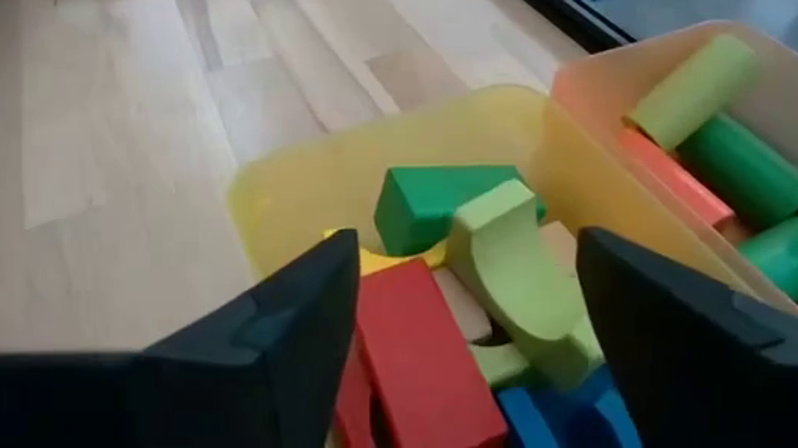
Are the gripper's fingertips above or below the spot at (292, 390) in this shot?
Above.

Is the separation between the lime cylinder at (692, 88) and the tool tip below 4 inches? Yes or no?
No.

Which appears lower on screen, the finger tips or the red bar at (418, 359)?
The red bar at (418, 359).

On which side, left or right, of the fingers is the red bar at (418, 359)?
left

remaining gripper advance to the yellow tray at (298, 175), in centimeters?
6.6

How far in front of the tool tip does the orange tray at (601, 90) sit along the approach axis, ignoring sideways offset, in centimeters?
13.7

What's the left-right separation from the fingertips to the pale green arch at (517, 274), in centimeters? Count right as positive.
2.3

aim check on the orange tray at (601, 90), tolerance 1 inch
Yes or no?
No.

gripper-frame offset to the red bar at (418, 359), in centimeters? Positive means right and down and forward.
-1.0, 4.7, 2.3

